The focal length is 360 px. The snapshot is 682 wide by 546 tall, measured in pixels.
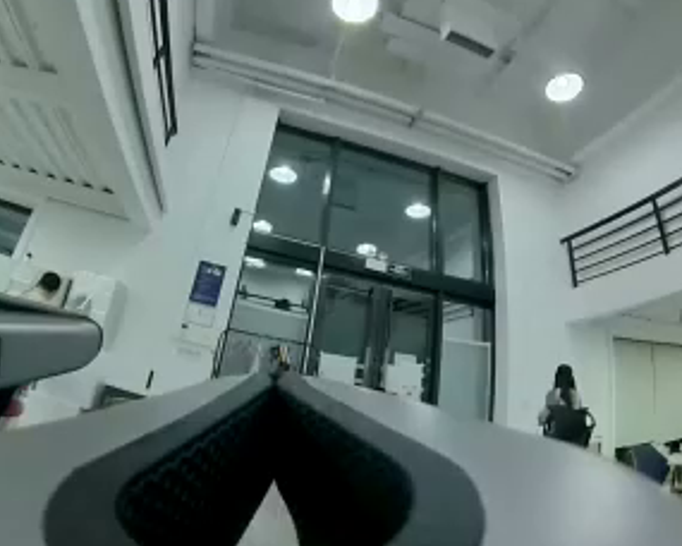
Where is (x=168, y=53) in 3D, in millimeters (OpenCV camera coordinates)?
(-1527, -1950, 2630)

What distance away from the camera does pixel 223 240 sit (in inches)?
143.30

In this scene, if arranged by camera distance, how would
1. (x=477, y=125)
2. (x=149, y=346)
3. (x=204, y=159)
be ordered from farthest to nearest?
(x=477, y=125), (x=204, y=159), (x=149, y=346)

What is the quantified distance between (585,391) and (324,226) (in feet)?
13.839

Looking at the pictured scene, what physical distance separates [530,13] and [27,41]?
18.070 feet

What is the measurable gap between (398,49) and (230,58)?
83.01 inches

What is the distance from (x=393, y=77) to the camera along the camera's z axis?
4928mm

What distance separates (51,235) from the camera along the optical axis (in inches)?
117.62

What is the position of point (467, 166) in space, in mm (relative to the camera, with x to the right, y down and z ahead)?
(1879, -1492, 5081)

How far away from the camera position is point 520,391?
4353mm

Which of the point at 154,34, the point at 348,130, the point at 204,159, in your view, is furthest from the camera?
the point at 348,130

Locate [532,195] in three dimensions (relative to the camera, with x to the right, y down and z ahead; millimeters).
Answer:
(2972, -1098, 5305)

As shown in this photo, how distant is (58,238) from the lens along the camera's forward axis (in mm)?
3015

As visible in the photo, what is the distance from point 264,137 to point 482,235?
3.372 meters

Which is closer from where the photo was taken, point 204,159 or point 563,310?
point 204,159

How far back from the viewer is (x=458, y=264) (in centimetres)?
496.7

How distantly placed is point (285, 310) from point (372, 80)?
136.26 inches

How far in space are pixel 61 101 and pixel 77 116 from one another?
0.147 metres

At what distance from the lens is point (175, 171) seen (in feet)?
11.882

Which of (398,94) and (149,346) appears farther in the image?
(398,94)

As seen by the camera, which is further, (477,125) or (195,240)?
(477,125)

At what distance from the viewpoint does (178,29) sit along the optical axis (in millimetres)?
2941

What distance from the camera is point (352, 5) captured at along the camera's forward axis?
3238 mm
